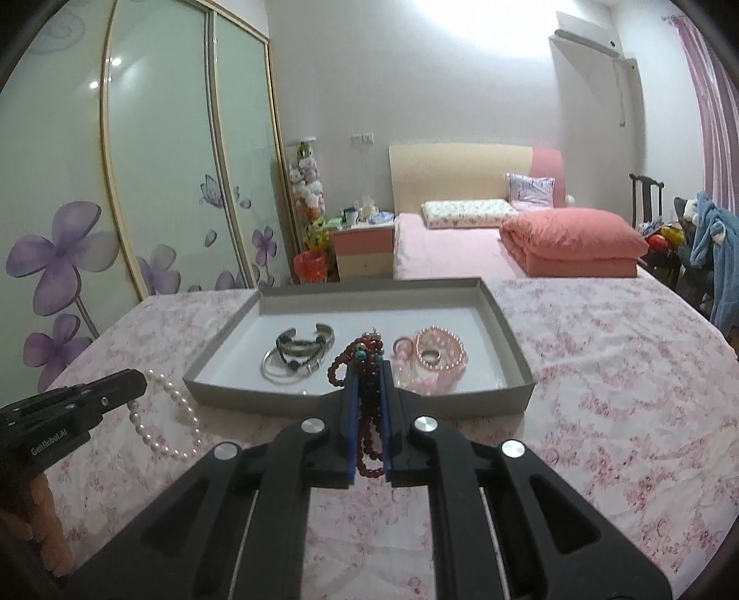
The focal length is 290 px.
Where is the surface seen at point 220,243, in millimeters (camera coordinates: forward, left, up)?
(1419, 831, 322)

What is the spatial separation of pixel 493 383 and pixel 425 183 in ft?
6.83

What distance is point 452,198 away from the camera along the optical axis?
2.06 metres

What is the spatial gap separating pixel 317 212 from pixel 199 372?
6.693 feet

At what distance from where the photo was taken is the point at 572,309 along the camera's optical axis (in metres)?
0.33

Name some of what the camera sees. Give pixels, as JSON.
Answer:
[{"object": "dark red bead bracelet", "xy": [358, 357]}]

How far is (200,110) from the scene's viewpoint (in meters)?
1.09

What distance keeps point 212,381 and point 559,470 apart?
0.35 metres

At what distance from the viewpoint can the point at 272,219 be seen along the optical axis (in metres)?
2.01

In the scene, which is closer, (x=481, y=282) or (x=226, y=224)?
(x=481, y=282)

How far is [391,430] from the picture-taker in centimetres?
7.3

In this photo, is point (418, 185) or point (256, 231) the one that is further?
point (418, 185)

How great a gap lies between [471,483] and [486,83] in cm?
256.7

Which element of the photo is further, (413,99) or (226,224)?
(413,99)

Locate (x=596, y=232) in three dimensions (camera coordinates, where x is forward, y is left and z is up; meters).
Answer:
(0.931, -1.012, 0.306)

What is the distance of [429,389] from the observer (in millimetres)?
242

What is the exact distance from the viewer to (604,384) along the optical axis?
0.20m

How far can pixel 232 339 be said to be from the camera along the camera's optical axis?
1.110 ft
